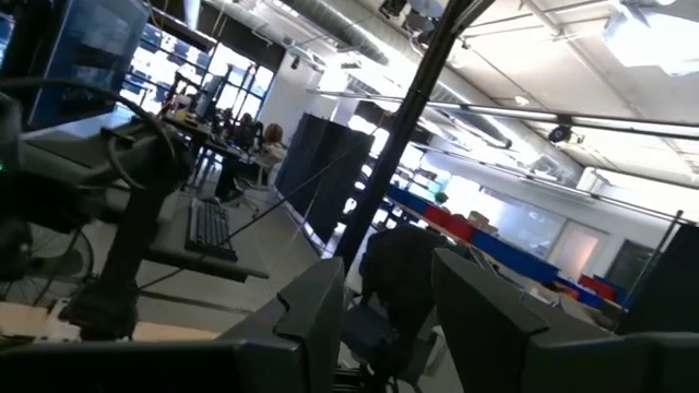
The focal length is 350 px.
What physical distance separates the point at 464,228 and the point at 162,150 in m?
3.53

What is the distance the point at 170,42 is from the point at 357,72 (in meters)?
2.48

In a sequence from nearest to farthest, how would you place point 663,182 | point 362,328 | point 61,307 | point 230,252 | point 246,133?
point 61,307
point 230,252
point 362,328
point 246,133
point 663,182

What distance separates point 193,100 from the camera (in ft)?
11.36

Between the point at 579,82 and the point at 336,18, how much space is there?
2.67 metres

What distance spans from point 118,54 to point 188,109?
2.42m

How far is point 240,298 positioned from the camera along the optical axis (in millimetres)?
2652

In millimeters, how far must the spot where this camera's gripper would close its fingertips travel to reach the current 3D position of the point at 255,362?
73

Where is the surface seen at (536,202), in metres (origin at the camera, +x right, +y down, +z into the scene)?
(2.706, 0.034, 5.166)

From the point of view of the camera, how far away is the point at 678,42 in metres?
2.21

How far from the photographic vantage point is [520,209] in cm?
523.9

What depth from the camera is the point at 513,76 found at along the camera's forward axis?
4111 millimetres

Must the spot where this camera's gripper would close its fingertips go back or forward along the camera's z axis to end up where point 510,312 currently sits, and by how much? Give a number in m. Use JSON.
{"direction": "back", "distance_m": 0.044}

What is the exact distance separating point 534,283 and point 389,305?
6.239 feet

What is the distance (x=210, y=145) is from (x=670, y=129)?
354.7 cm

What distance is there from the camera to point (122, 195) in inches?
37.23

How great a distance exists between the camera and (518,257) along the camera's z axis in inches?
131.74

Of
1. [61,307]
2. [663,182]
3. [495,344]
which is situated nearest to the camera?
[495,344]

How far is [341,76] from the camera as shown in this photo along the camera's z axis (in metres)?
5.29

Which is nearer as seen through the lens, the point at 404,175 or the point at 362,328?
the point at 362,328

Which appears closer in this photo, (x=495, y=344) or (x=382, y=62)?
(x=495, y=344)

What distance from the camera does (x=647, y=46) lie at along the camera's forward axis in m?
2.36

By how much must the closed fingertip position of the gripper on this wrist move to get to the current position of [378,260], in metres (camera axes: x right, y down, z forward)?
(0.143, 0.334, 1.968)

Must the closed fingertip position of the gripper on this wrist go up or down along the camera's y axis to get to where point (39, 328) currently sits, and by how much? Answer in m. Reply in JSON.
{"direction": "down", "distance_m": 0.200}

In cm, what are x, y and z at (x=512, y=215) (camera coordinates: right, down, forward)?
(239.5, 23.0, 526.5)

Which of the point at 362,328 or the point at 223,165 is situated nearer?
the point at 362,328

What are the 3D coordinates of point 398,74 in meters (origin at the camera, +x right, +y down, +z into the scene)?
(0.581, -1.592, 4.485)
